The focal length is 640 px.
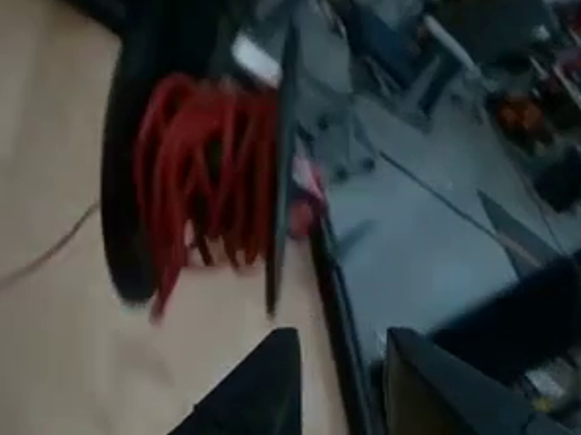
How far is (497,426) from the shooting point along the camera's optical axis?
67 mm

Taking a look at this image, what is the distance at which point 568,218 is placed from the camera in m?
4.777

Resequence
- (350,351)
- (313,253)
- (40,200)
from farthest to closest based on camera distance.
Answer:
(313,253)
(350,351)
(40,200)

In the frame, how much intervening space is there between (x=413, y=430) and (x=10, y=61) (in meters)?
0.463

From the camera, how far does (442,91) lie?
2835 millimetres

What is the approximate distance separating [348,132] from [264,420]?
125.17 inches

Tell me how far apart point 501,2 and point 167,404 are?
2.889 meters

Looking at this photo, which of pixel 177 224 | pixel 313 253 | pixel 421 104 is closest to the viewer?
pixel 177 224

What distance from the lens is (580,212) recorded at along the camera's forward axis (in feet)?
15.470

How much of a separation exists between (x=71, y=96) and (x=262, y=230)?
0.396 meters

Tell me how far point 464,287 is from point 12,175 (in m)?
3.106

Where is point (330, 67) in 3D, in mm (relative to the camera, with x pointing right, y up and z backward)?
(203, 756, -3257)

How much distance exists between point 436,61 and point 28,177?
258.7 cm

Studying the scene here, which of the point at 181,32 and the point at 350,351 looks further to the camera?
the point at 350,351

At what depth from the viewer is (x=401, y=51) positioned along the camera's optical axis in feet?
9.404

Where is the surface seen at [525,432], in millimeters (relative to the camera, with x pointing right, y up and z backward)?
(25, -23, -66)

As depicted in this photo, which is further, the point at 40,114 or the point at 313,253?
the point at 313,253

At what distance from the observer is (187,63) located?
16.1cm

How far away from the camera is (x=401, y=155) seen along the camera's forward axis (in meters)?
3.597

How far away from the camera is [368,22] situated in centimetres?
285.2

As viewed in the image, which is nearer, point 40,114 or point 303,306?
point 40,114

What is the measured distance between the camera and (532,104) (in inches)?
186.95

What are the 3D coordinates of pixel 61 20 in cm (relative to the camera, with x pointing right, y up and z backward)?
(-19.6, 16.9, -54.9)
